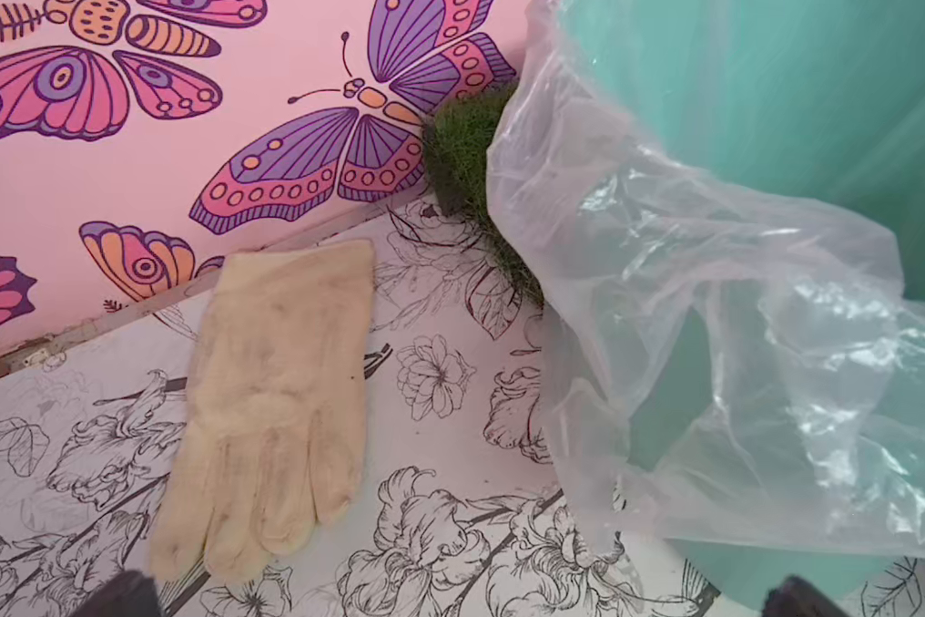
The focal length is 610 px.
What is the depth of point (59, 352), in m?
0.503
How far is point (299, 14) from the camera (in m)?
0.463
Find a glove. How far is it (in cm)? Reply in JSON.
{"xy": [269, 457], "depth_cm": 40.9}
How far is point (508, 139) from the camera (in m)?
0.193
